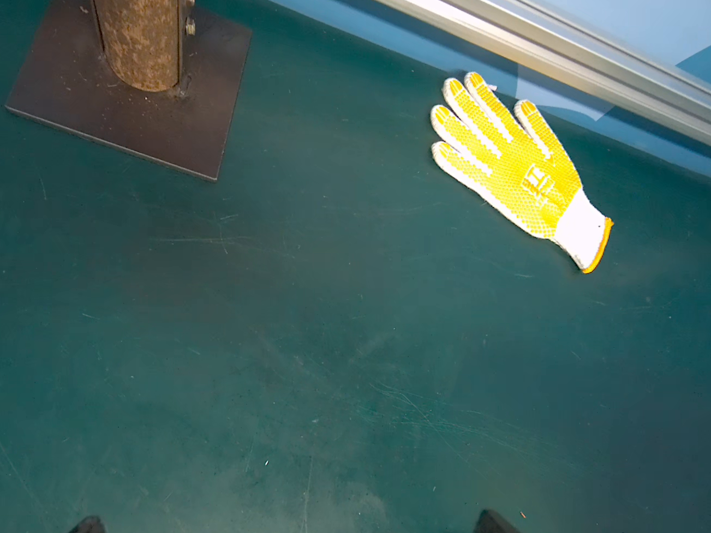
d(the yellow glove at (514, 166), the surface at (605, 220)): 0.118 meters.
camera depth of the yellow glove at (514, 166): 0.414 meters.
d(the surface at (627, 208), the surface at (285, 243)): 0.421 meters.
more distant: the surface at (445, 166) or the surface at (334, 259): The surface at (445, 166).
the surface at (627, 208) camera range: 0.496 meters.
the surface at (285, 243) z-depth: 0.287 meters.
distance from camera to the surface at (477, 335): 0.345 meters.
